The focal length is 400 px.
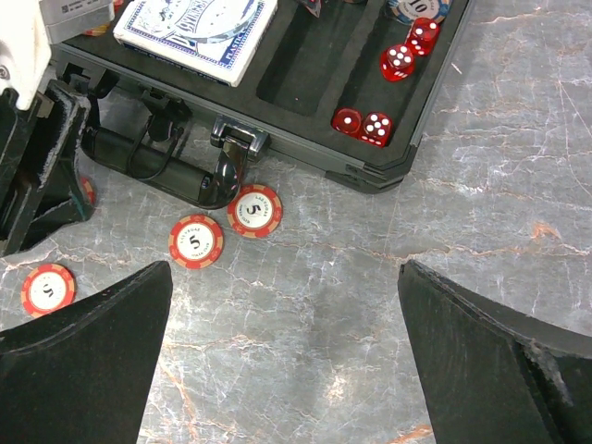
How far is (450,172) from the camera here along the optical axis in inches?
11.67

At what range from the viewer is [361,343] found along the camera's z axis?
0.895 ft

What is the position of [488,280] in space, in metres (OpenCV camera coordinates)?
(0.134, 0.041, 0.280)

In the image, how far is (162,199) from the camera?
0.30m

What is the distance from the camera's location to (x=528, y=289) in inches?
10.94

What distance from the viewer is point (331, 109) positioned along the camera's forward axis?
0.25m

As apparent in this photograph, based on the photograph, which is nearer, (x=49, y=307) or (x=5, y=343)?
(x=5, y=343)

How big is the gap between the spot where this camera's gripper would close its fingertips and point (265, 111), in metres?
0.14

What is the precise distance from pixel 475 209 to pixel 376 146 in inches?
3.88

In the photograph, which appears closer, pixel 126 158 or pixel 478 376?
pixel 478 376

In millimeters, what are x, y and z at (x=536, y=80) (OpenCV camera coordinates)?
(185, -110, 310)

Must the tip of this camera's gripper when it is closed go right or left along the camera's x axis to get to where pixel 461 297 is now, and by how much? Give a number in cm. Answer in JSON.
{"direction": "right", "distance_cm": 4.8}

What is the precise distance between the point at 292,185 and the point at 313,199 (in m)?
0.02

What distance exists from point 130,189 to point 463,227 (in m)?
0.25

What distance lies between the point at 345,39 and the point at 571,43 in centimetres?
18.4

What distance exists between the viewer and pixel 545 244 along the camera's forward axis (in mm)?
284

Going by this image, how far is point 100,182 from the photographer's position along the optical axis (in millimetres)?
302

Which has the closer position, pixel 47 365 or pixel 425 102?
pixel 47 365

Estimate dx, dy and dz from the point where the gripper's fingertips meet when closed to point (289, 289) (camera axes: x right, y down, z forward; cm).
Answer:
(-0.1, 3.0, 13.2)

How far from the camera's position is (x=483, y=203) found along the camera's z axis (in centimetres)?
29.1

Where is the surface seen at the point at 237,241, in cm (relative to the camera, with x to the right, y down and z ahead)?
(-4.3, 1.4, 28.9)

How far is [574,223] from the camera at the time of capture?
0.940 ft

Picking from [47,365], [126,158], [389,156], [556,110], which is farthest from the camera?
[556,110]

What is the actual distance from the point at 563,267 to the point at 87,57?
0.36 m

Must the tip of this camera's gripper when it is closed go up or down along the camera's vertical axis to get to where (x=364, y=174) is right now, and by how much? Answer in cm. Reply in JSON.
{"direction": "up", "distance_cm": 4.7}

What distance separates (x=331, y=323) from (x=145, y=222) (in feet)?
0.51

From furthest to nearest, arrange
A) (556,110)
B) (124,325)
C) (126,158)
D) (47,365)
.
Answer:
(556,110) → (126,158) → (124,325) → (47,365)
